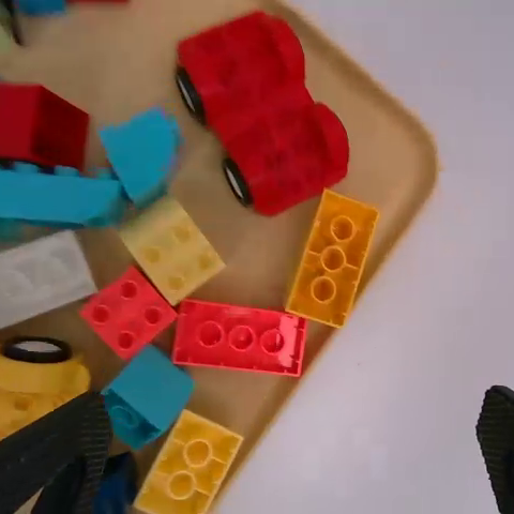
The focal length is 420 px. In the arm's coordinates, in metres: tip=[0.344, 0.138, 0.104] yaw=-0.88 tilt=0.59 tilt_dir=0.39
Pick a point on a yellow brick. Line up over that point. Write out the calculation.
Yellow brick: pixel (162, 238)
Spot straight below the gripper: (249, 353)
Offset right in the picture ≈ -0.042 m
Offset up in the picture ≈ 0.056 m
Picture right, in the arm's axes = (cos(yaw), sin(yaw)) = (cos(-0.88), sin(-0.88)) = (0.637, -0.771)
Picture up, in the arm's axes = (-sin(yaw), cos(yaw)) = (0.771, 0.637)
Move = offset right · picture right + offset up · picture up = -0.042 · (0.637, -0.771) + 0.056 · (0.771, 0.637) = (0.016, 0.068) m
Target = tip + move = (0.344, 0.138) + (0.016, 0.068) = (0.360, 0.206) m
Distance to move = √(0.016² + 0.068²) = 0.070 m
Lined up before the move (within 0.02 m)? 0.070 ≥ 0.02, so no
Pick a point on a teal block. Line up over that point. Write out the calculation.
Teal block: pixel (146, 398)
Spot straight below the gripper: (249, 353)
Offset right in the picture ≈ -0.048 m
Offset up in the picture ≈ -0.017 m
Picture right, in the arm's axes = (cos(yaw), sin(yaw)) = (cos(-0.88), sin(-0.88)) = (0.637, -0.771)
Picture up, in the arm's axes = (-sin(yaw), cos(yaw)) = (0.771, 0.637)
Move = offset right · picture right + offset up · picture up = -0.048 · (0.637, -0.771) + (-0.017) · (0.771, 0.637) = (-0.044, 0.026) m
Target = tip + move = (0.344, 0.138) + (-0.044, 0.026) = (0.300, 0.164) m
Distance to move = √((-0.044)² + 0.026²) = 0.051 m
Lined up before the move (within 0.02 m)? 0.051 ≥ 0.02, so no
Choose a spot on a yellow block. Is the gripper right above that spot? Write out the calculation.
Yellow block: pixel (333, 259)
Spot straight below the gripper: (249, 353)
Offset right in the picture ≈ 0.042 m
Offset up in the picture ≈ 0.047 m
Picture right, in the arm's axes = (cos(yaw), sin(yaw)) = (cos(-0.88), sin(-0.88)) = (0.637, -0.771)
Picture up, in the arm's axes = (-sin(yaw), cos(yaw)) = (0.771, 0.637)
Move = offset right · picture right + offset up · picture up = 0.042 · (0.637, -0.771) + 0.047 · (0.771, 0.637) = (0.063, -0.002) m
Target = tip + move = (0.344, 0.138) + (0.063, -0.002) = (0.407, 0.136) m
Distance to move = √(0.063² + (-0.002)²) = 0.063 m
Lined up (within 0.02 m)? 0.063 ≥ 0.02, so no
